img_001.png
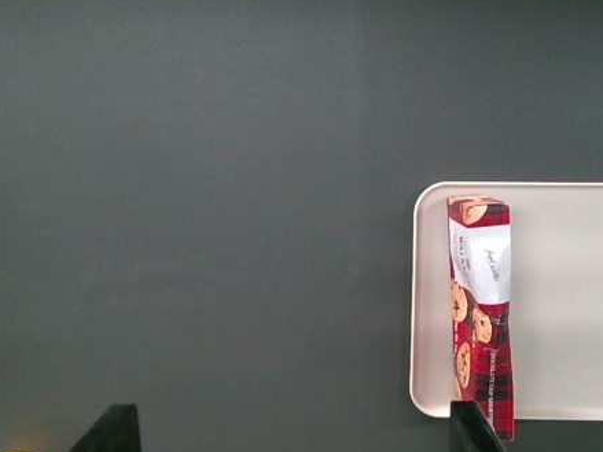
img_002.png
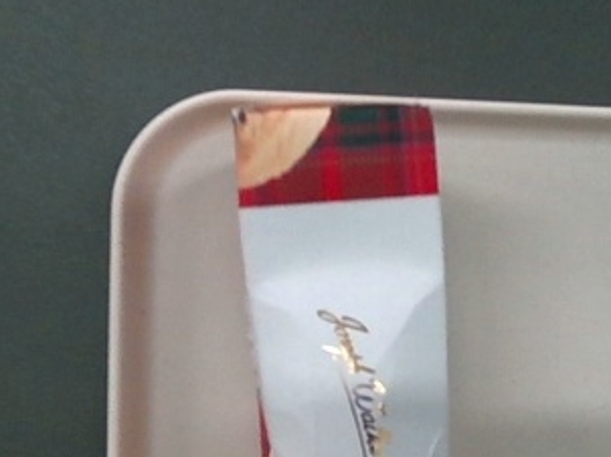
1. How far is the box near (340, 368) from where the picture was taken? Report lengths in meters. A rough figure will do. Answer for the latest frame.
0.13
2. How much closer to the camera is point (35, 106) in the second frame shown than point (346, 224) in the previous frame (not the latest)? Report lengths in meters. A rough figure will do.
0.35
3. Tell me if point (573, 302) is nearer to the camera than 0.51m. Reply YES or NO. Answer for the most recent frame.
YES
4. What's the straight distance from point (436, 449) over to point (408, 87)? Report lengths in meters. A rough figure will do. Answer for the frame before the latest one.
0.41
